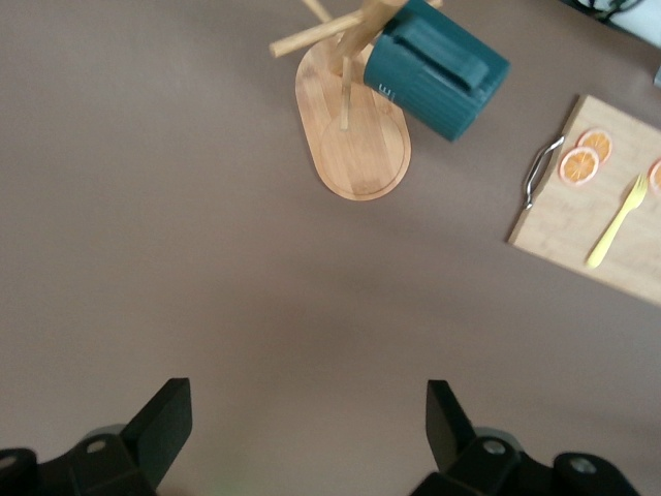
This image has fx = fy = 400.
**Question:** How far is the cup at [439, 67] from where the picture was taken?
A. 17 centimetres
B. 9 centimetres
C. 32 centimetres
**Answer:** C. 32 centimetres

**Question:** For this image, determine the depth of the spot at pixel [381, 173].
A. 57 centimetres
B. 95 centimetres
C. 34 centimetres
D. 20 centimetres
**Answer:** A. 57 centimetres

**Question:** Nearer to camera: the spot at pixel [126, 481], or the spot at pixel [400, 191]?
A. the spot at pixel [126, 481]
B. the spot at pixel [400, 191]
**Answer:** A. the spot at pixel [126, 481]

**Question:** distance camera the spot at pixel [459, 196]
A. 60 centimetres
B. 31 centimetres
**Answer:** A. 60 centimetres

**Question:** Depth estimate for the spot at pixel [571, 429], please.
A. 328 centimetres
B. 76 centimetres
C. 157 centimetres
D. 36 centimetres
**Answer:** B. 76 centimetres

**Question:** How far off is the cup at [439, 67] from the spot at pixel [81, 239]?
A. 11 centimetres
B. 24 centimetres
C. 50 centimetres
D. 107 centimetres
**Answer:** C. 50 centimetres

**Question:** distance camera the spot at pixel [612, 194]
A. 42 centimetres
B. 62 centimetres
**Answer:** B. 62 centimetres

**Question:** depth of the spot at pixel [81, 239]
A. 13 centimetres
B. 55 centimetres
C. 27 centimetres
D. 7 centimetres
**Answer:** B. 55 centimetres

